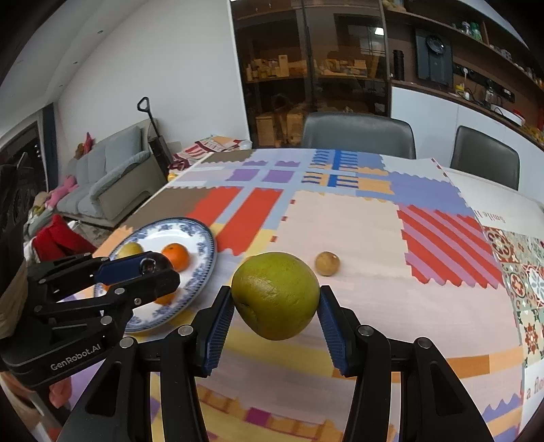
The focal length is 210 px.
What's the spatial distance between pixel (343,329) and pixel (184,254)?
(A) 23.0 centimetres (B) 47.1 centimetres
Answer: (A) 23.0 centimetres
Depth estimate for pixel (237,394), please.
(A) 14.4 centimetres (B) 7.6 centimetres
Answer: (A) 14.4 centimetres
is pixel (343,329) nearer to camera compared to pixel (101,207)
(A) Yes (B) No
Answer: (A) Yes
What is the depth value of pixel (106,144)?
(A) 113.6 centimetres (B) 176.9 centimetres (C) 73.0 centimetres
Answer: (B) 176.9 centimetres
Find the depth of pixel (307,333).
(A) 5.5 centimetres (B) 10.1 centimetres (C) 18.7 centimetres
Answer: (C) 18.7 centimetres
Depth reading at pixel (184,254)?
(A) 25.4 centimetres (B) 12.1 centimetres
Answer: (A) 25.4 centimetres
